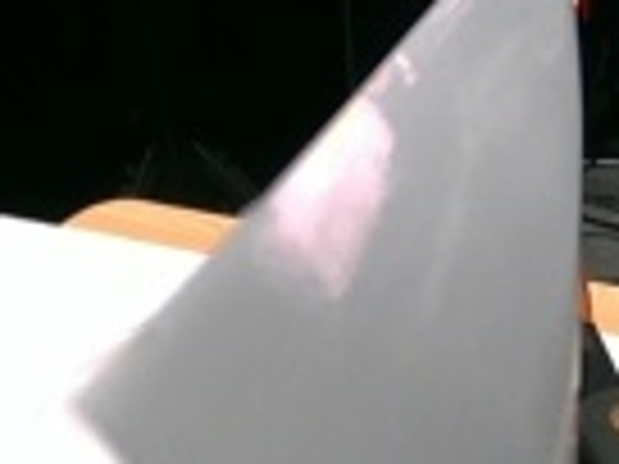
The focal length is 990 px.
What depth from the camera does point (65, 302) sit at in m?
0.45

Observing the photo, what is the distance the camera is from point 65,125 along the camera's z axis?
4.608 feet

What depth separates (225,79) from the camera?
155.9cm

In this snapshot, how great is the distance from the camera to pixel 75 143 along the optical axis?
1427mm

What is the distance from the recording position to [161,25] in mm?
1416

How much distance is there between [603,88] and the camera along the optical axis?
6.087 ft

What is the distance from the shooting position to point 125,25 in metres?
1.43

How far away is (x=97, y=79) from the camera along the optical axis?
1.44m
